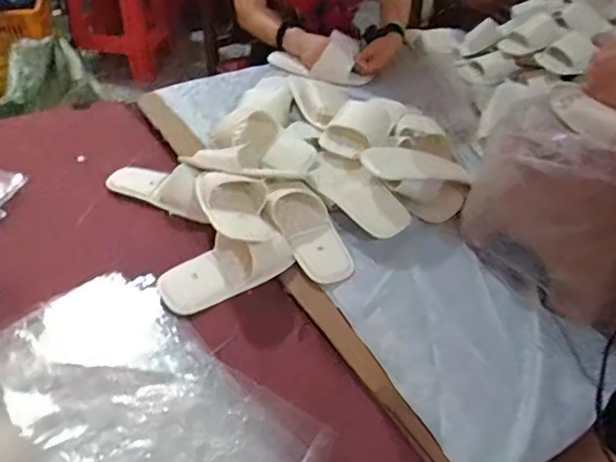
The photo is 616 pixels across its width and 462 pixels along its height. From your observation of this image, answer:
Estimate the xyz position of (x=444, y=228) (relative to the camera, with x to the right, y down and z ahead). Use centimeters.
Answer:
(21.4, -0.3, 83.7)

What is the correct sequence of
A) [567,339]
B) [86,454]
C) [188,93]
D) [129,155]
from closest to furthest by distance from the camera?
[86,454], [567,339], [129,155], [188,93]

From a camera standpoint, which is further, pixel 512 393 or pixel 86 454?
pixel 512 393

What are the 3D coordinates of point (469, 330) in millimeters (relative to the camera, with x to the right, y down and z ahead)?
(212, 130, 699)

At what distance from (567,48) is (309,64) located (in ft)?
1.74

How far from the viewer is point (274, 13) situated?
3.959 feet

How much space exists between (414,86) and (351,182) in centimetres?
49.7

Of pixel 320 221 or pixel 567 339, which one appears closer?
pixel 567 339

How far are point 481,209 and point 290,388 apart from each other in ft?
1.24

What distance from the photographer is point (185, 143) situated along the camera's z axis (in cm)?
96.8

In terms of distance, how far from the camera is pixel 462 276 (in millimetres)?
759

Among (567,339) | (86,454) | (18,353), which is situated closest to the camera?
(86,454)

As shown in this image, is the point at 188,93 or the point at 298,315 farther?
the point at 188,93

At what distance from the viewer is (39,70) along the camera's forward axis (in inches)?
46.49

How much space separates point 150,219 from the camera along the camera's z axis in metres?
0.80

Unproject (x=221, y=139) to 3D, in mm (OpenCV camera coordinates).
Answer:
(-152, -159, 928)

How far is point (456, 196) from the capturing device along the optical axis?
0.86m

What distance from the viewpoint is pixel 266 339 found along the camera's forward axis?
2.215 ft

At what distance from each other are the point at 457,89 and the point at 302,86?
329 mm

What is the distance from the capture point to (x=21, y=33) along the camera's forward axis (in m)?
1.83

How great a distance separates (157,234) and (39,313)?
19.3cm

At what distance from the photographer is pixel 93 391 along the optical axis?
586mm

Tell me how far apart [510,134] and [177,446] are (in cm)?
54.3
